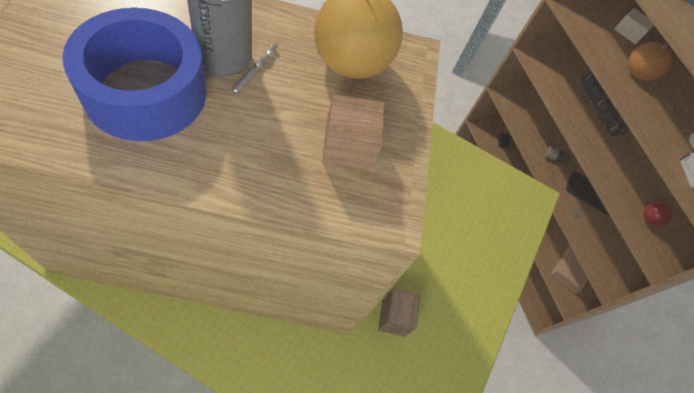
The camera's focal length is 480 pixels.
- How far do you reckon the surface at (92, 272) is from the block at (399, 313) in centimetres?
- 40.5 centimetres
- Now find how far the surface at (186, 14) is from the surface at (411, 51). (Unit: centimetres)
- 23.4 centimetres
- How much more distant than the surface at (186, 14) is the block at (399, 313) in centimetres?
- 15.9 centimetres
- Say which is more distant from the camera: the surface at (411, 51) or the surface at (92, 272).
- the surface at (92, 272)
- Depth of the surface at (389, 60) from the viewer in centimetres?
- 44.5 centimetres
